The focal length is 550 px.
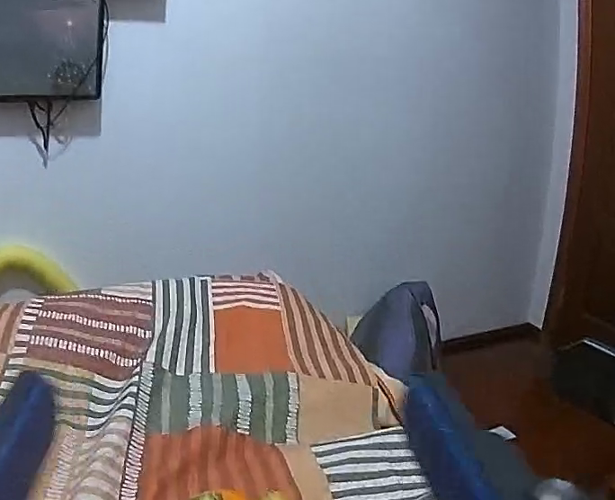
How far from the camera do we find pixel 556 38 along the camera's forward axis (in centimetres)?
208.8

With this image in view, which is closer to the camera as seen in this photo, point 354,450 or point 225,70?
point 354,450

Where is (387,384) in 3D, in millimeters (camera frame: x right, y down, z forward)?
(123, 202, 814)

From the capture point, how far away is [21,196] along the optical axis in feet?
4.376

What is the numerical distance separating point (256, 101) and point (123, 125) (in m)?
0.394

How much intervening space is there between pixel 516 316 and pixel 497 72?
1077 millimetres

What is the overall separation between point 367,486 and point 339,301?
4.370ft

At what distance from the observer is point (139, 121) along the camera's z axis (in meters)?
1.430

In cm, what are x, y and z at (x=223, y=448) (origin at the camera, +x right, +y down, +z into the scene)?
(-9.2, 22.8, 60.2)

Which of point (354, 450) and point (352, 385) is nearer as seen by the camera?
point (354, 450)

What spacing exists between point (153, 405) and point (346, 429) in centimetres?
26.0

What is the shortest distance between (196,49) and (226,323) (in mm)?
913

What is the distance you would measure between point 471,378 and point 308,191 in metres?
1.012

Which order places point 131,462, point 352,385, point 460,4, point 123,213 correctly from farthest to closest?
point 460,4 > point 123,213 > point 352,385 > point 131,462

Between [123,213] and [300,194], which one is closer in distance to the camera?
[123,213]

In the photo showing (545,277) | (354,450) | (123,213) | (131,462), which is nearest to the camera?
(131,462)

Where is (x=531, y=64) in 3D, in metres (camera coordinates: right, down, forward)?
(0.937, -0.740, 2.046)

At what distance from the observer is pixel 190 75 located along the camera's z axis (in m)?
1.460

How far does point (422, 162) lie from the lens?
1.896m

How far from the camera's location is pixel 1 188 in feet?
4.274

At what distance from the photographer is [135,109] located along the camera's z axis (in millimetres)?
1415

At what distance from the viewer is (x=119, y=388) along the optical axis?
26.97 inches

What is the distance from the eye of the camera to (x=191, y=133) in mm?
1507
